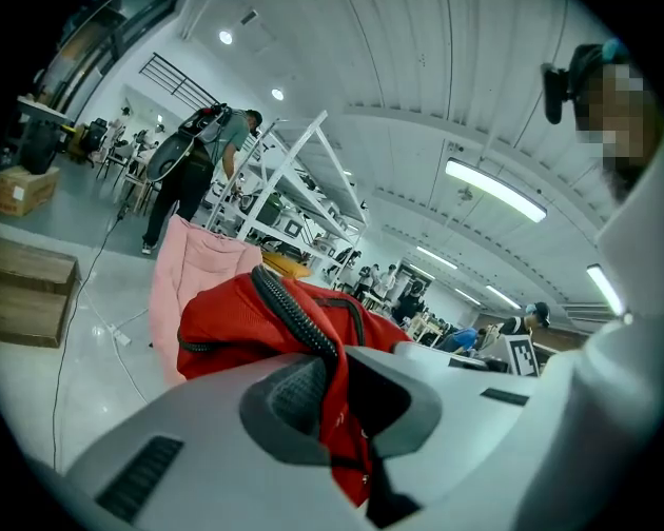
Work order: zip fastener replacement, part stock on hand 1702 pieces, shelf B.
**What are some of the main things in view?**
Red zippered fabric item, pink chair, cardboard box, white metal frame, people, ceiling lights

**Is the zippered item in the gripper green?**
No, it's red

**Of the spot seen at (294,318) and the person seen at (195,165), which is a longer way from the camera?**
person

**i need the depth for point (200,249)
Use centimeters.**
74.4

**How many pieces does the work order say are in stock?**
1702 pieces

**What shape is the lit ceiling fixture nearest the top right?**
A long, thin rectangle

